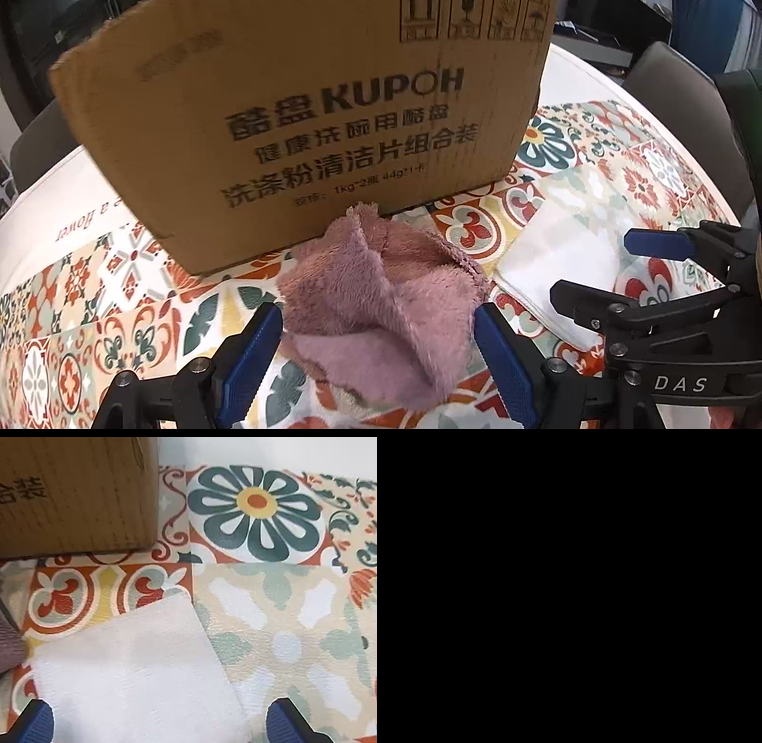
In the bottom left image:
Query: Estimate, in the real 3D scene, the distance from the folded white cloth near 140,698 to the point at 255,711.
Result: 5.1 cm.
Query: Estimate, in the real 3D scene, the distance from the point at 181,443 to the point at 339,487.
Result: 12.9 cm.
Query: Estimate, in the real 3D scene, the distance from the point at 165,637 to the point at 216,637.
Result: 2.4 cm.
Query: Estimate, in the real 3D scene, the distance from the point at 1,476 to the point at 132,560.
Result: 8.3 cm.
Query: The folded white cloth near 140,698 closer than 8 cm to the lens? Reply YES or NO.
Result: NO.
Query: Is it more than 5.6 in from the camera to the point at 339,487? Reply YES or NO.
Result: YES.
